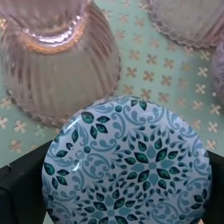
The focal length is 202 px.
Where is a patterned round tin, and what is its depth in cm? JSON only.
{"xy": [127, 163], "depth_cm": 7.3}
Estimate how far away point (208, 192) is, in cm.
7.6
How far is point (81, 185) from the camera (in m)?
0.074
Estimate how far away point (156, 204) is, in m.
0.076
